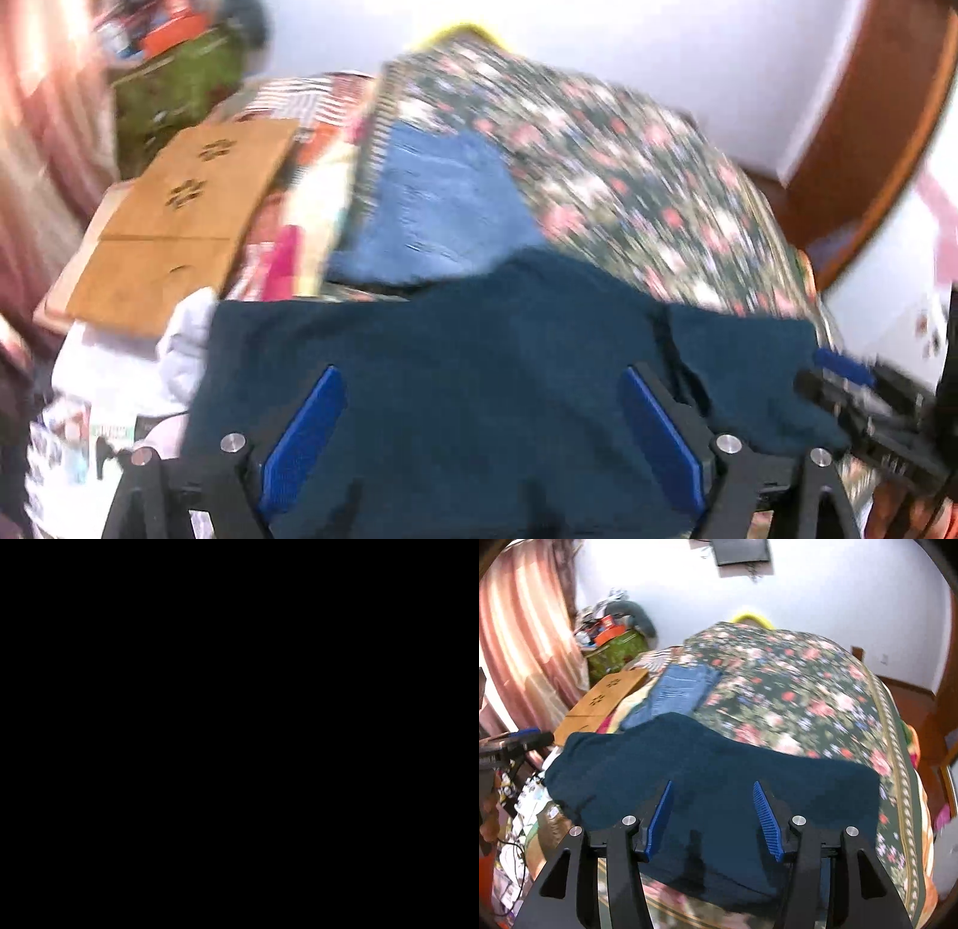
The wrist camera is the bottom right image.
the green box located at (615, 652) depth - 128.2 cm.
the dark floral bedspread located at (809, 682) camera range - 38.5 cm.
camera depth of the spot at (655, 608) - 136.2 cm.
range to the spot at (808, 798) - 18.4 cm.
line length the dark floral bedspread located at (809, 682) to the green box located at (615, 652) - 149.8 cm.
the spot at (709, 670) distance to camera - 59.3 cm.
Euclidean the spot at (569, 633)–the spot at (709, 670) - 166.7 cm.
